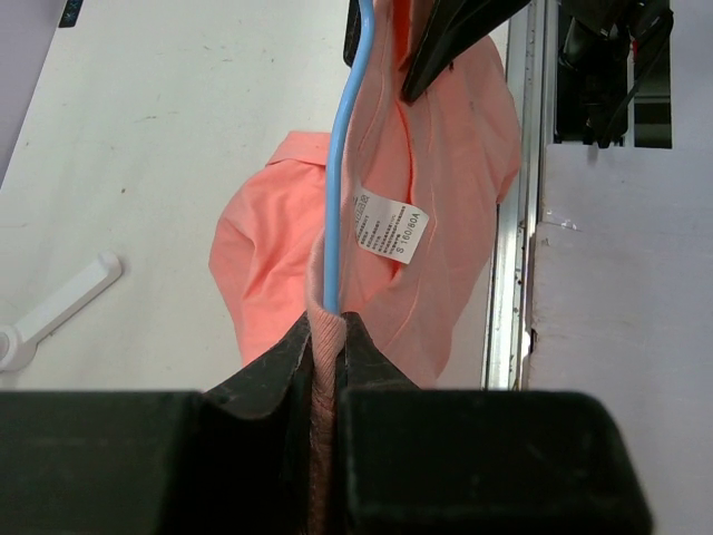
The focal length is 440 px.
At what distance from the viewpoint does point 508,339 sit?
43.8cm

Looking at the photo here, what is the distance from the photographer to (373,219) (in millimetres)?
186

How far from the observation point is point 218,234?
1.720 feet

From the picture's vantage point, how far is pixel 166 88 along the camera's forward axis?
24.29 inches

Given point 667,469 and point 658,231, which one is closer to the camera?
point 667,469

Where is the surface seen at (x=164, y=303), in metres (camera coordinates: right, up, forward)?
(-0.225, -0.039, 0.533)

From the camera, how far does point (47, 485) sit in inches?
1.21

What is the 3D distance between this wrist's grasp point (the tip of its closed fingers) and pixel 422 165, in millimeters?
106

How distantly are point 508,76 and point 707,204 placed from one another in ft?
0.805

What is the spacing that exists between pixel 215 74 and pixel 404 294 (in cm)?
54.8

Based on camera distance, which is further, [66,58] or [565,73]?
[66,58]

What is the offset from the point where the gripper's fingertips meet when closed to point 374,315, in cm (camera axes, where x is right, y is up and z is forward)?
(1.6, -0.1, 2.1)

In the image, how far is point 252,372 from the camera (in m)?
0.092

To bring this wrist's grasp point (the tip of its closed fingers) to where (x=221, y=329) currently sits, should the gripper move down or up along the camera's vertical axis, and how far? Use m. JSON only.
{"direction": "down", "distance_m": 0.050}

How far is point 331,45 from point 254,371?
0.574m

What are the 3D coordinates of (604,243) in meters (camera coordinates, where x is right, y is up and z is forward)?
(0.256, 0.028, 0.434)

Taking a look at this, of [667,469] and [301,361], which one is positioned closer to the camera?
[301,361]

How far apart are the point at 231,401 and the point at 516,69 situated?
0.546 meters

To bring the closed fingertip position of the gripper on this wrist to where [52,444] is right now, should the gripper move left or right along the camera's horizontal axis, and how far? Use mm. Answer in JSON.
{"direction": "left", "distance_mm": 17}

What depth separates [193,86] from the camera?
1.989ft

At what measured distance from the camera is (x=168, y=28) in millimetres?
645

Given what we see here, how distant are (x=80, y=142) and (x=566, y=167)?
2.123ft

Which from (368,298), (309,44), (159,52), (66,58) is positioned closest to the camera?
(368,298)

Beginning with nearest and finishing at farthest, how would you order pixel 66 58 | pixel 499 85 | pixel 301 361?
pixel 301 361, pixel 499 85, pixel 66 58

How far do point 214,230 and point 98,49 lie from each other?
0.387 meters

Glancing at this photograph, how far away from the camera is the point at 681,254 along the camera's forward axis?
41.8 centimetres

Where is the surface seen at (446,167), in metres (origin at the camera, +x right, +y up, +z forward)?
(0.054, 0.057, 0.241)
